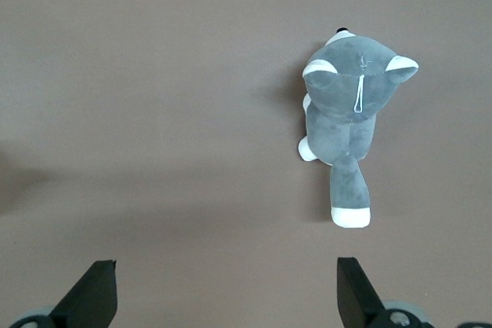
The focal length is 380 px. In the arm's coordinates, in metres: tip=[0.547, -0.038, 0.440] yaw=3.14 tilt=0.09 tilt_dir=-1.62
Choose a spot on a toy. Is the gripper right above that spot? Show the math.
Toy: pixel (351, 78)
Where the gripper would land: (241, 157)
Gap right in the picture ≈ 0.136 m
Gap up in the picture ≈ 0.110 m
Picture right, in the arm's axes = (cos(yaw), sin(yaw)) = (cos(3.14), sin(3.14)) = (-1.000, 0.002)
Picture up, in the arm's axes = (-sin(yaw), cos(yaw)) = (-0.002, -1.000)
Move = gap right × picture right + gap up × picture up = 0.136 × (-1.000, 0.002) + 0.110 × (-0.002, -1.000) = (-0.136, -0.110) m
Goal = tip + move = (0.547, -0.038) + (-0.136, -0.110) = (0.411, -0.148) m
Length of the move = √((-0.136)² + (-0.110)²) = 0.175 m
Lined up (within 0.02 m)? 0.175 ≥ 0.02, so no
